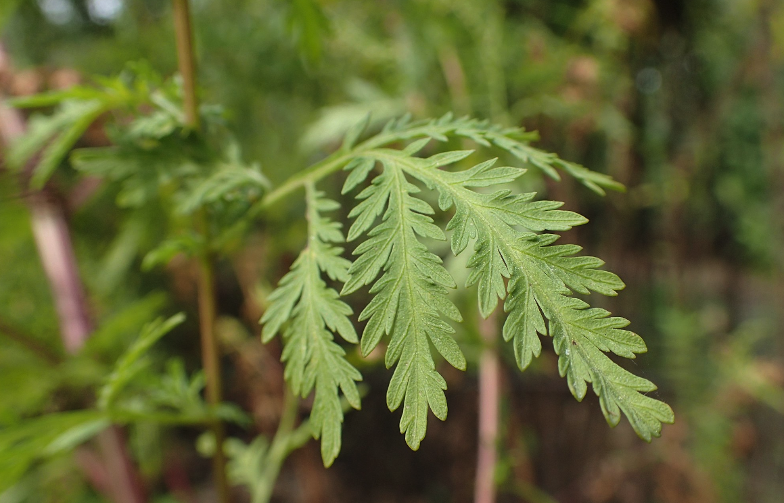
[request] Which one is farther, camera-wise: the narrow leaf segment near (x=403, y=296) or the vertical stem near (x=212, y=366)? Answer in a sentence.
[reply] I think the vertical stem.
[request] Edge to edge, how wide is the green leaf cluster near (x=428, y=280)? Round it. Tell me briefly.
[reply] Something like 2 inches.
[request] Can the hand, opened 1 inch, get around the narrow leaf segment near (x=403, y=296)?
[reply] yes
